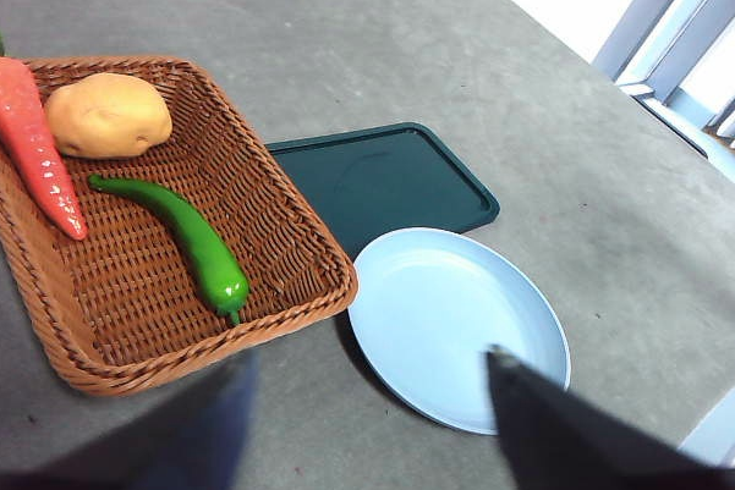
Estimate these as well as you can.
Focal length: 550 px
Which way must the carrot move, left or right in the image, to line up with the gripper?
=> Right
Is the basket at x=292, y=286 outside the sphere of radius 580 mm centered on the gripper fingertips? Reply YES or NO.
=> NO
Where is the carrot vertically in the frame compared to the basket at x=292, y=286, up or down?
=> Up
